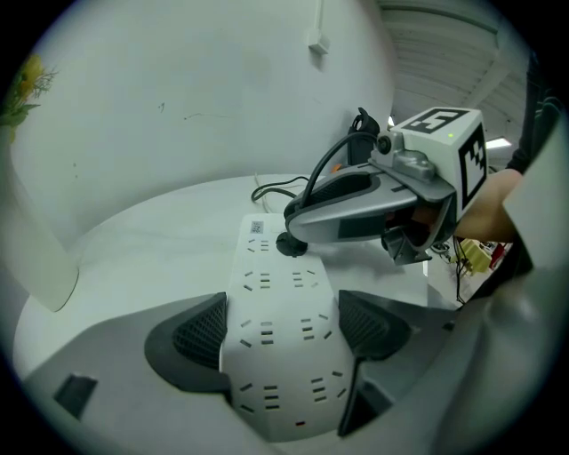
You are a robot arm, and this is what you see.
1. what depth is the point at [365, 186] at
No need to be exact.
5 inches from the camera.
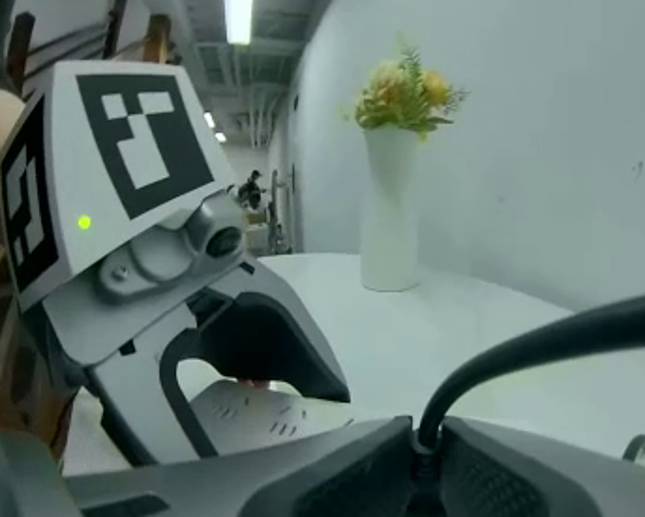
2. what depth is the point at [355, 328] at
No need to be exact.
13 inches from the camera.
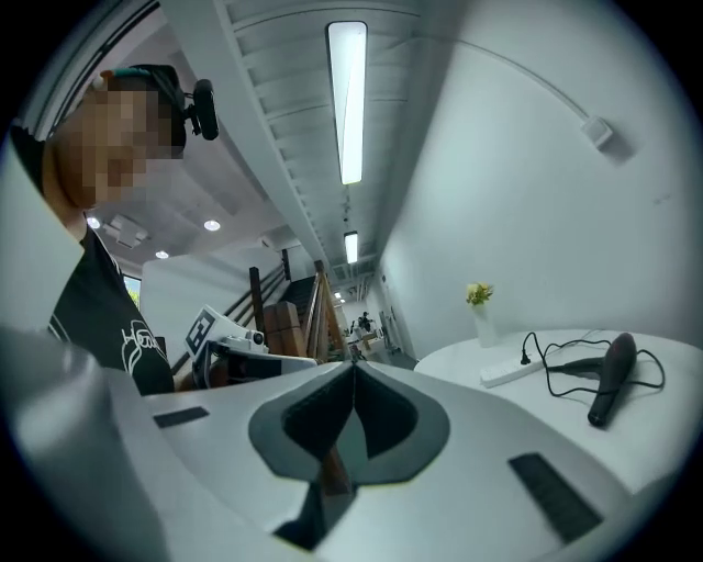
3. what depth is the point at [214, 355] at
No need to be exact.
6 inches from the camera.
